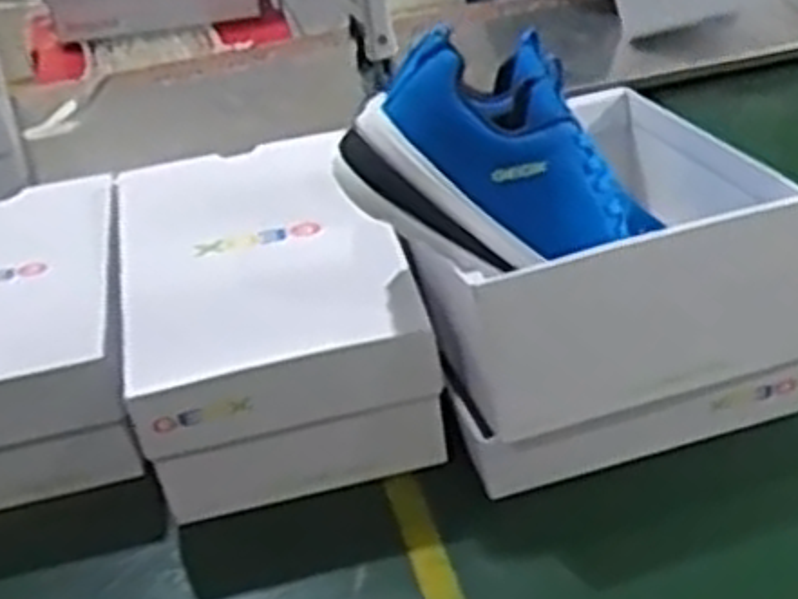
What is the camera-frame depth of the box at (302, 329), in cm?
83.8
